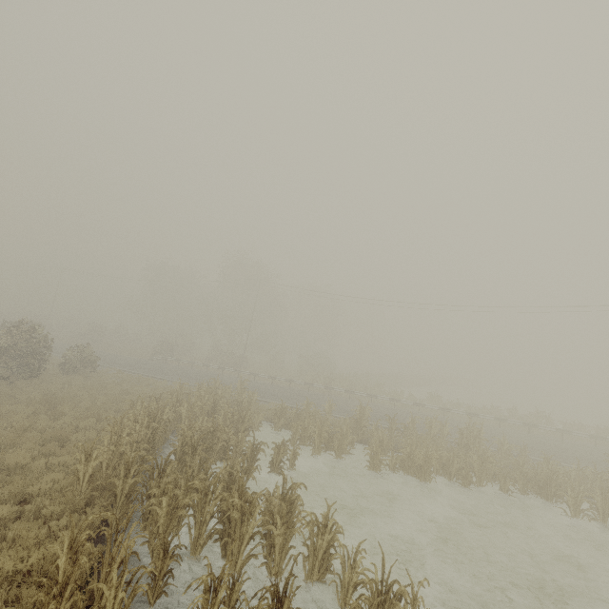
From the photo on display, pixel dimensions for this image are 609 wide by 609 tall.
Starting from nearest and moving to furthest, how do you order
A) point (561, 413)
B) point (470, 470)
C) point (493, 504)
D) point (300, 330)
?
point (493, 504), point (470, 470), point (561, 413), point (300, 330)

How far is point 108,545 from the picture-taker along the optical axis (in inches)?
212

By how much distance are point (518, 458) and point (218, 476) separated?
683 inches

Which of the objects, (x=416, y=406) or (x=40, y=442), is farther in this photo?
(x=416, y=406)

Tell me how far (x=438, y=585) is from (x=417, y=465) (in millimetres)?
5823

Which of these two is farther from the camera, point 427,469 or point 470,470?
point 470,470

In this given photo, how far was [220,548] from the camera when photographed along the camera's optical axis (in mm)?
7547

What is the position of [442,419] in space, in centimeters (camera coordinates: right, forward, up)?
(1098, 2416, -910)

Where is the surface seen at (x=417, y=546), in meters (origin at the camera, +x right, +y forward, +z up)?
(3.41, 9.22, -7.33)

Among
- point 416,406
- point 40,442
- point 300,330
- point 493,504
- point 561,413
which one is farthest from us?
point 300,330

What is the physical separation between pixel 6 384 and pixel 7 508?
13856 mm

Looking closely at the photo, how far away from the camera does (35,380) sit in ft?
59.5

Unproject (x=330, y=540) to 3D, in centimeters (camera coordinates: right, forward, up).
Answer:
(59, 689, -533)

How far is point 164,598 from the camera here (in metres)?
5.87

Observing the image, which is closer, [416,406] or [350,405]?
[350,405]

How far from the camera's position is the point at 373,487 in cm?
1278

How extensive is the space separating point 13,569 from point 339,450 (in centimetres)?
1132

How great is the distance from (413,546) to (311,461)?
619cm

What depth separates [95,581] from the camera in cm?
527

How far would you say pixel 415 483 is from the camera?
1372cm
